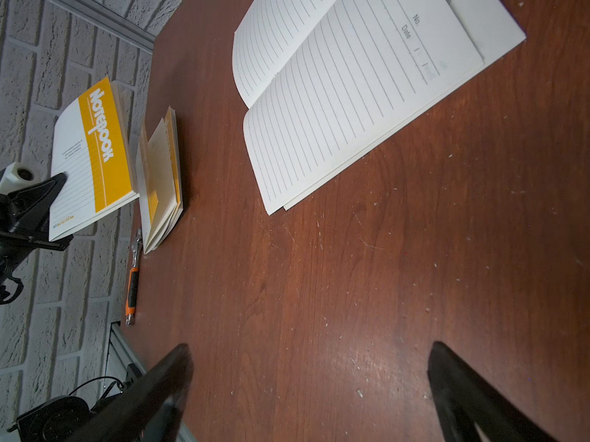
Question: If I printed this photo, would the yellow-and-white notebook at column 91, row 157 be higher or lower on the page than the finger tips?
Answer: higher

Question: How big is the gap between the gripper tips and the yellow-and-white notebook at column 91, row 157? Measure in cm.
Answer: 43.6 cm

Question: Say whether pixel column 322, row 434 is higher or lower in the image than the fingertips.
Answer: lower

